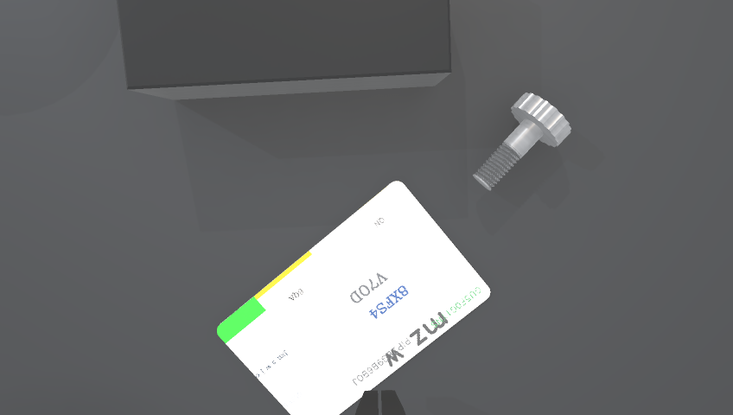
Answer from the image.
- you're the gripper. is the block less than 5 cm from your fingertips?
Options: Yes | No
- No
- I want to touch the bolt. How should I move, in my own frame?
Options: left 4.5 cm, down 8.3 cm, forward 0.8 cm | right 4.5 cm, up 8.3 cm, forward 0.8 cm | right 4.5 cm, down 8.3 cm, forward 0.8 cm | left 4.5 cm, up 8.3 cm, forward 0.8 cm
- right 4.5 cm, up 8.3 cm, forward 0.8 cm
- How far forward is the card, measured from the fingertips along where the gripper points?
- 1.8 cm
